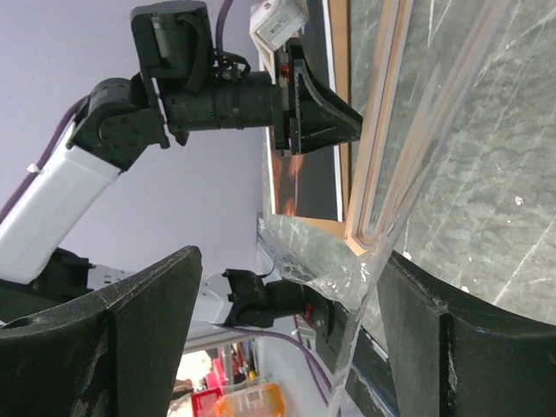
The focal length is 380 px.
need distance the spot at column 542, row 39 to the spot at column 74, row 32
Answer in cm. 71.8cm
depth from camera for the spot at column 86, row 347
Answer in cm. 7.4cm
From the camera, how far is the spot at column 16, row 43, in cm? 65.6cm
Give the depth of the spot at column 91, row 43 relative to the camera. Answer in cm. 69.0cm
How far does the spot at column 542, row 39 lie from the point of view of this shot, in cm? 23.1cm
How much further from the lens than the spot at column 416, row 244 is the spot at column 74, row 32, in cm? 30.8cm
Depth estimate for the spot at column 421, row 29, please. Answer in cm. 33.4cm
